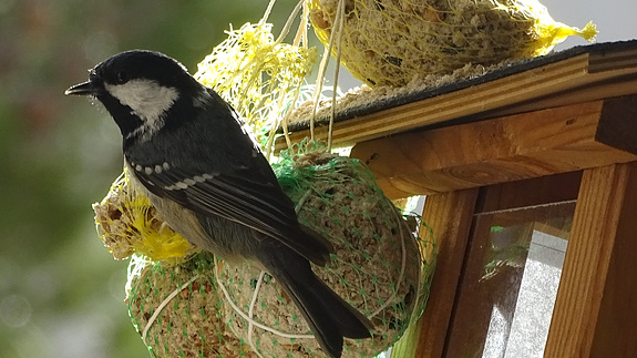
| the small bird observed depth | 353 mm |
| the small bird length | 103 mm |
